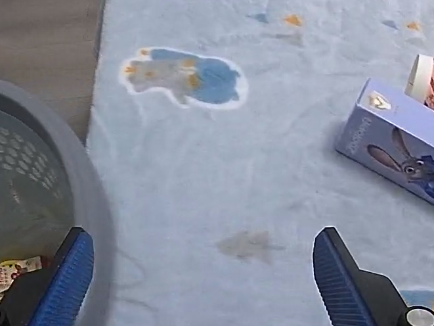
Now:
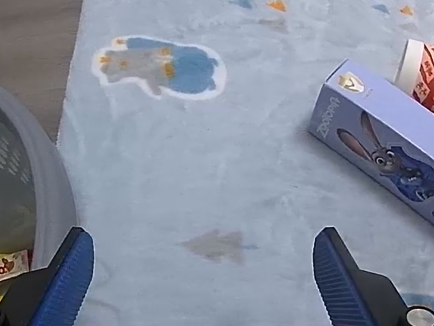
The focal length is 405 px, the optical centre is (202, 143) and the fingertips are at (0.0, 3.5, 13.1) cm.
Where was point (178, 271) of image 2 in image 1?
[211, 271]
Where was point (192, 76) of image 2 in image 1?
[216, 87]
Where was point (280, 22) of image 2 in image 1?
[296, 36]
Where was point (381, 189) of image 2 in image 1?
[405, 193]
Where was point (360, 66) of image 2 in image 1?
[378, 81]
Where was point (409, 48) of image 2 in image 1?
[420, 63]
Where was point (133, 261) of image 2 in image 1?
[167, 262]
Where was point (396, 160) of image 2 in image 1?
[425, 167]
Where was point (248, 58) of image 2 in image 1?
[268, 71]
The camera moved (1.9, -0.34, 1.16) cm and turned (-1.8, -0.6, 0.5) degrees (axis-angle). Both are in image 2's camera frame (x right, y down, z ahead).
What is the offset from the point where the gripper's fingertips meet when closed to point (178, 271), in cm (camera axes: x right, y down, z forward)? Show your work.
Match in image 1: (211, 271)
Lens distortion: small
Without the rotation = (211, 271) rotated by (1.8, 0.6, -0.5) degrees = (216, 257)
Shift in x = 216 - 178 = 38 px
Pixels from centre = 216 - 202 = 14 px
Depth = (focal length × move right - pixels from centre × move ahead) / shift = (405 × 1.9 - 14 × 1.16) / 38 = (769.5 - 16.24) / 38 = 753.26 / 38 = 19.8 cm
Right of the camera ≈ -1.2 cm
Down from the camera ≈ 6.5 cm
From the fingertips = (right, down, depth) - fingertips = (-1.2, 6.5, 19.8) - (0.0, 3.5, 13.1) = (-1.2, 3.0, 6.7) cm
Between the fingers? no
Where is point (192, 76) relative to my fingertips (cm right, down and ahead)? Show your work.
Match in image 1: (216, 87)
Lens distortion: small
Without the rotation = (216, 87) rotated by (1.8, 0.6, -0.5) degrees = (220, 74)
Shift in x = 220 - 192 = 28 px
Pixels from centre = 220 - 202 = 18 px
Depth = (focal length × move right - pixels from centre × move ahead) / shift = (405 × 1.9 - 18 × 1.16) / 28 = (769.5 - 20.88) / 28 = 748.62 / 28 = 26.7 cm
Right of the camera = (x - centre x) × depth / focal length = (192 - 202) × 26.7 / 405 = -0.7 cm
Down from the camera = (y - centre y) × depth / focal length = (76 - 143) × 26.7 / 405 = -4.4 cm
From the fingertips = (right, down, depth) - fingertips = (-0.7, -4.4, 26.7) - (0.0, 3.5, 13.1) = (-0.7, -7.9, 13.6) cm
Between the fingers? no
